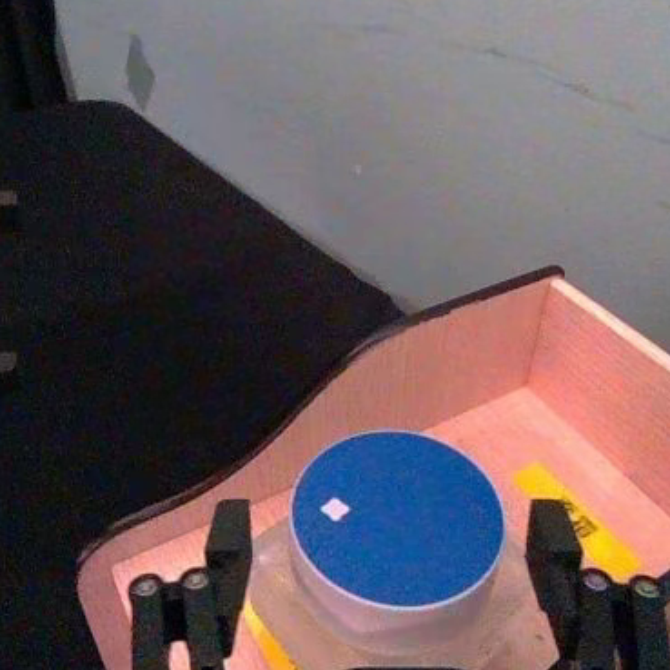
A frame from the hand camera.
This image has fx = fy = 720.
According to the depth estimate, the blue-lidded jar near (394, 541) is 15 centimetres from the camera.
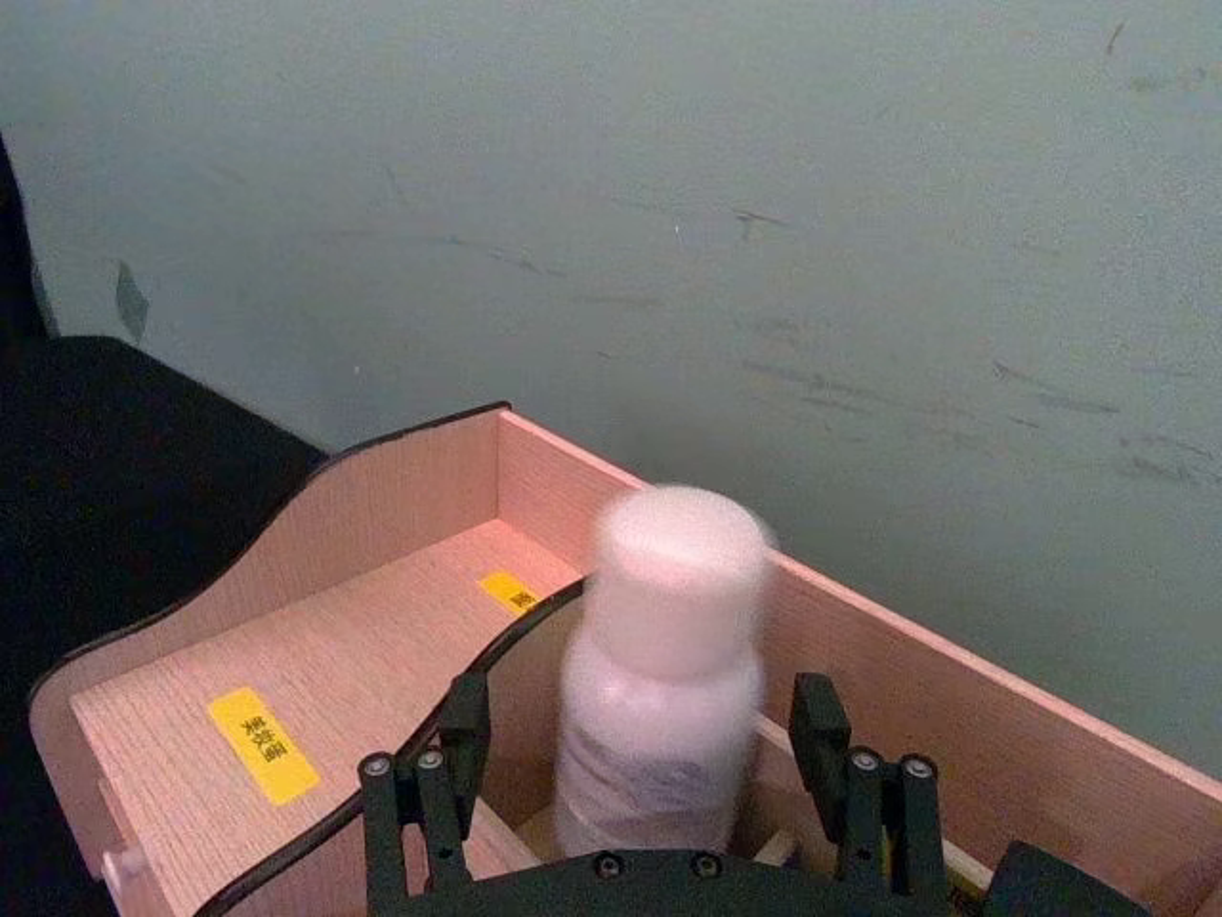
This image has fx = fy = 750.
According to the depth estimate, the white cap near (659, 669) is 14 centimetres from the camera.
